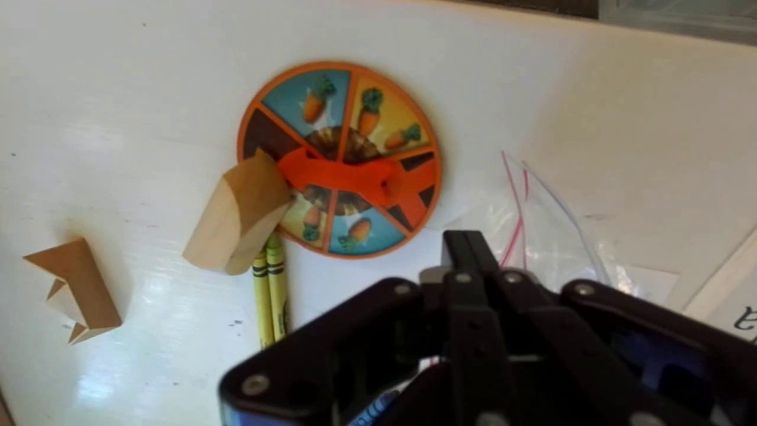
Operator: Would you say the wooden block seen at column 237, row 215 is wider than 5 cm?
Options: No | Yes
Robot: No
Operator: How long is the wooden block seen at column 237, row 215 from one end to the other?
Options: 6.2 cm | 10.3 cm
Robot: 6.2 cm
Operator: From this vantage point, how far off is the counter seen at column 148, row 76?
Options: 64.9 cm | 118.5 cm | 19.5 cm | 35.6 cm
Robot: 19.5 cm
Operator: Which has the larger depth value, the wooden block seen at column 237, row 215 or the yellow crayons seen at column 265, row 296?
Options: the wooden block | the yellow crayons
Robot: the yellow crayons
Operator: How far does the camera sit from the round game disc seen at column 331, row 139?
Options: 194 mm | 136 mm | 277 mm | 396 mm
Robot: 194 mm
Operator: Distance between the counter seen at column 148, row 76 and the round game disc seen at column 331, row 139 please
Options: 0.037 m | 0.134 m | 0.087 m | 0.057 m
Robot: 0.087 m
